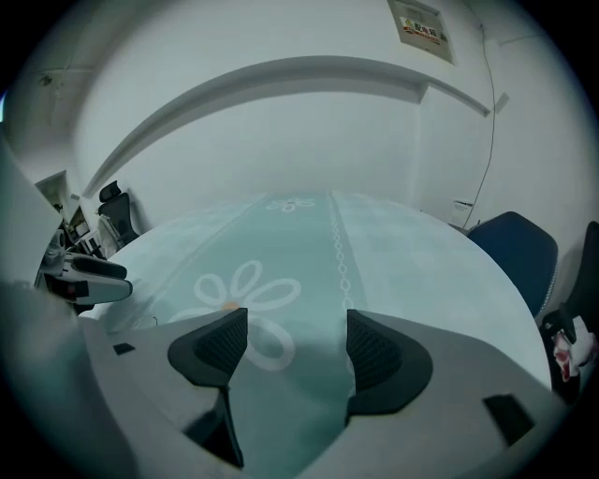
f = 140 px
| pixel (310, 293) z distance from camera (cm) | 14.8 |
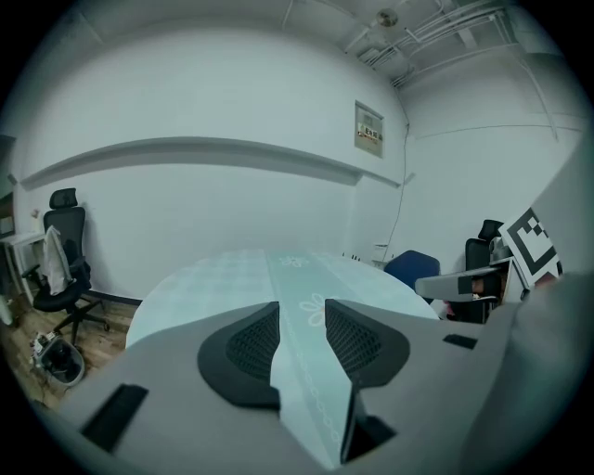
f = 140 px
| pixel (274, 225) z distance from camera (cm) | 116.4 |
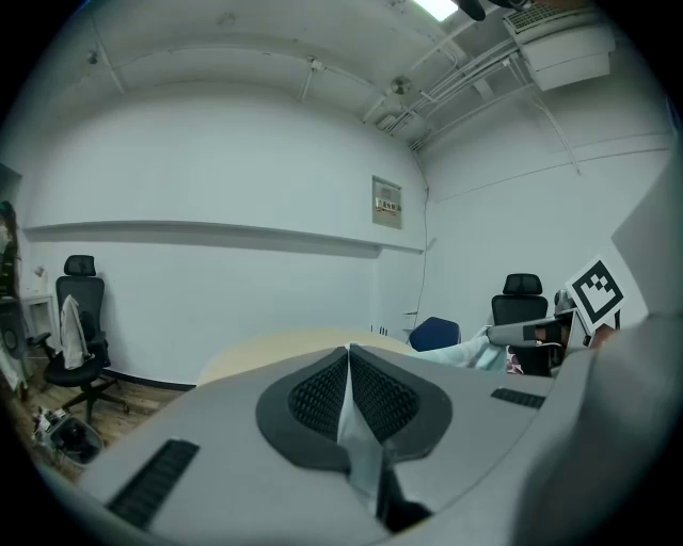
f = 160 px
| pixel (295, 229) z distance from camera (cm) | 119.0 |
